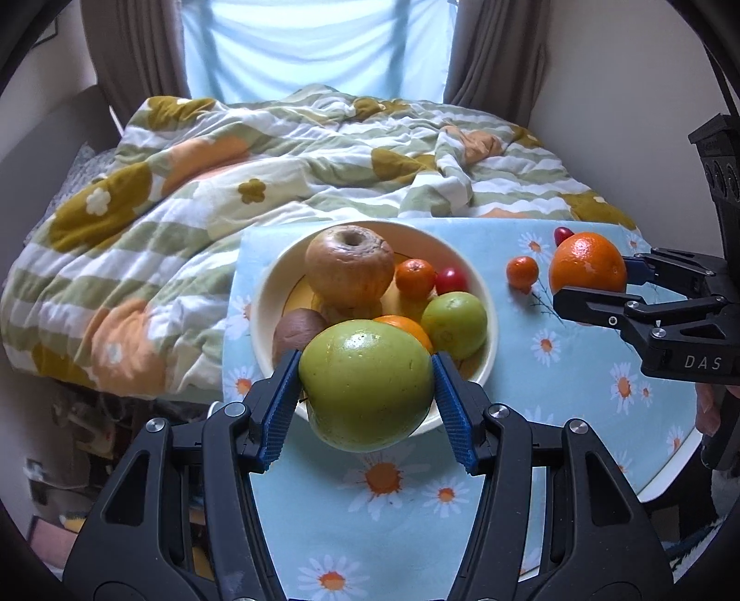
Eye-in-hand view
**Someone ordered these by distance from the lens, farthest first: the big green apple at pixel <365, 383>, then the kiwi at pixel <298, 331>. Is that wrong or correct?**
wrong

**Towing the big green apple at pixel <365, 383> and the kiwi at pixel <298, 331> away from the lens together, is the kiwi at pixel <298, 331> the trailing one?**
no

